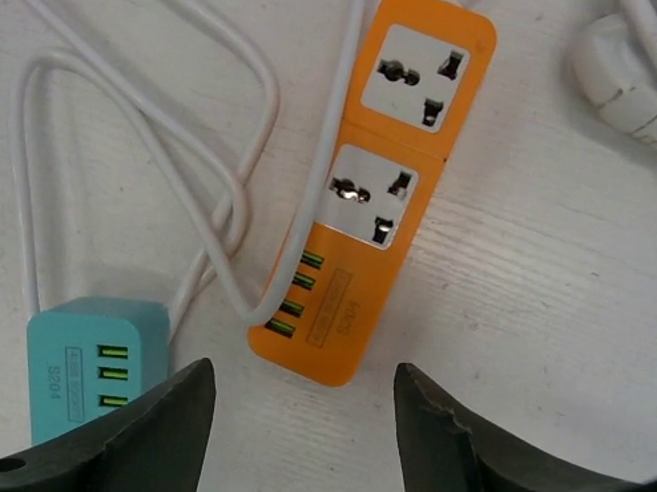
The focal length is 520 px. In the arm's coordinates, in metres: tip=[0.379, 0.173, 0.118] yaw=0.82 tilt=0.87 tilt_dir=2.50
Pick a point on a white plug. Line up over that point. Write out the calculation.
White plug: at (615, 76)
Spot straight below the gripper: (330, 353)
Error right in the picture ≈ 0.106 m
Error up in the picture ≈ 0.107 m
Picture right, in the arm's axes = (cos(yaw), sin(yaw)) = (cos(0.82), sin(0.82)) = (0.682, 0.731)
Picture up, in the arm's axes = (-sin(yaw), cos(yaw)) = (-0.731, 0.682)
Move = error right × picture right + error up × picture up = 0.106 × (0.682, 0.731) + 0.107 × (-0.731, 0.682) = (-0.006, 0.150) m
Goal = tip + move = (0.379, 0.173) + (-0.006, 0.150) = (0.373, 0.323) m
Length of the move = √((-0.006)² + 0.150²) = 0.150 m
Lined up already (within 0.02 m)? 0.150 ≥ 0.02, so no
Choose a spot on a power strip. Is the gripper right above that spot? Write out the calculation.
Power strip: at (420, 69)
Spot straight below the gripper: (330, 353)
Error right in the picture ≈ 0.034 m
Error up in the picture ≈ 0.113 m
Picture right, in the arm's axes = (cos(yaw), sin(yaw)) = (cos(0.82), sin(0.82)) = (0.682, 0.731)
Picture up, in the arm's axes = (-sin(yaw), cos(yaw)) = (-0.731, 0.682)
Move = error right × picture right + error up × picture up = 0.034 × (0.682, 0.731) + 0.113 × (-0.731, 0.682) = (-0.059, 0.102) m
Goal = tip + move = (0.379, 0.173) + (-0.059, 0.102) = (0.320, 0.275) m
Length of the move = √((-0.059)² + 0.102²) = 0.118 m
Lined up (within 0.02 m)? 0.118 ≥ 0.02, so no
